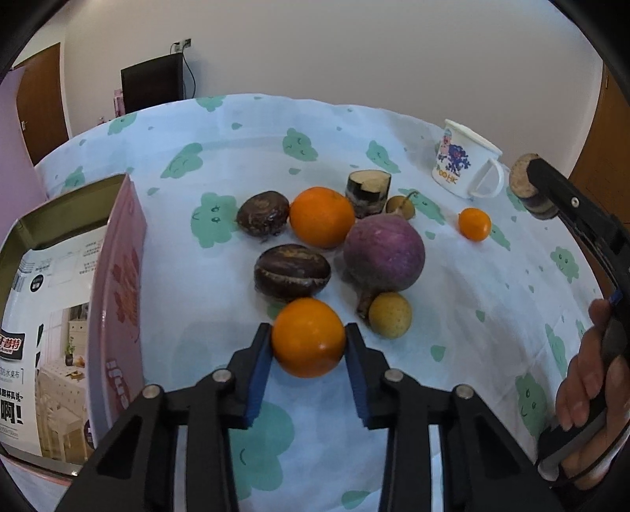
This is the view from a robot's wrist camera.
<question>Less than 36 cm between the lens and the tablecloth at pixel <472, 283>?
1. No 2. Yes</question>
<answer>2.</answer>
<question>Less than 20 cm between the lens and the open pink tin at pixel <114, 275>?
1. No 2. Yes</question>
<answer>2.</answer>
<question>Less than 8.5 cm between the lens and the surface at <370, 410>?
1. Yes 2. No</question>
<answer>1.</answer>
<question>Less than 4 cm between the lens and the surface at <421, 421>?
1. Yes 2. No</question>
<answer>2.</answer>
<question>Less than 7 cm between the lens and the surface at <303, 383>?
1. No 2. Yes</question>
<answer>1.</answer>
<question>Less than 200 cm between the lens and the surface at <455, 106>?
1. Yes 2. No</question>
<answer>1.</answer>
